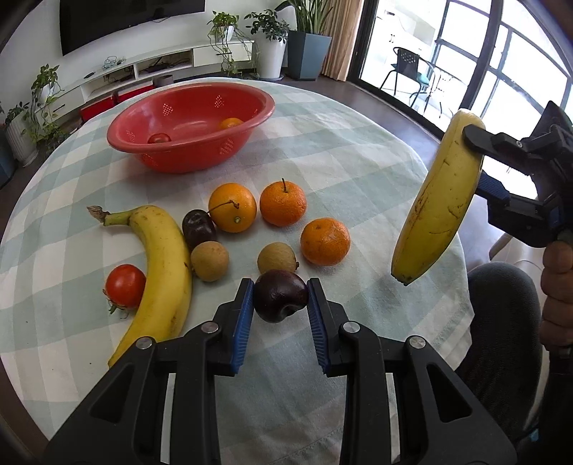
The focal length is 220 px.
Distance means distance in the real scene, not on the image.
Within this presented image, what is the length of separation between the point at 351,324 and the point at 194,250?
11.1 cm

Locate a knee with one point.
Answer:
(501,315)

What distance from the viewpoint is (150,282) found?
0.122 metres

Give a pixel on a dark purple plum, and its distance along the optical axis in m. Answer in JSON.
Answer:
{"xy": [280, 295], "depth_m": 0.109}

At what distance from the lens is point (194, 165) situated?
0.655 feet

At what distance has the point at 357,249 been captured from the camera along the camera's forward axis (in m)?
0.185

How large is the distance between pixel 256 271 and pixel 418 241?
114 mm

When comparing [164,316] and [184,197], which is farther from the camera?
[184,197]

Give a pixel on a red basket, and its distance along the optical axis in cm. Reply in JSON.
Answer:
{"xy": [190, 125], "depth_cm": 27.9}

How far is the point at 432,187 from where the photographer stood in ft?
0.310

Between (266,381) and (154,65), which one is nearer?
(266,381)

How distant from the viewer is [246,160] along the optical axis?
0.239 meters

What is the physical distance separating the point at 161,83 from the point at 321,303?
2.161 metres

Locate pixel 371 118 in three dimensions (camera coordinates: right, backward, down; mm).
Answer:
(774, -1562, -928)

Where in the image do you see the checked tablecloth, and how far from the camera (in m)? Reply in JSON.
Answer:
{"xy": [340, 150], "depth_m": 0.272}

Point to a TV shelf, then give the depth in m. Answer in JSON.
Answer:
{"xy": [143, 68], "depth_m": 1.295}

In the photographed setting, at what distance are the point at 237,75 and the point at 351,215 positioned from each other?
1.940 m

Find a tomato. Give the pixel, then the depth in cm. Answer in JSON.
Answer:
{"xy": [124, 286], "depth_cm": 11.8}

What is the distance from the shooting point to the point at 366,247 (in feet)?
0.613

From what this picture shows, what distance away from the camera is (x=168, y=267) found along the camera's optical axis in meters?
0.129

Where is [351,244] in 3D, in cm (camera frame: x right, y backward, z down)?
(6.4, -18.8, 1.3)

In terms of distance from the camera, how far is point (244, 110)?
0.870ft

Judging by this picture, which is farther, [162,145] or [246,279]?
[162,145]
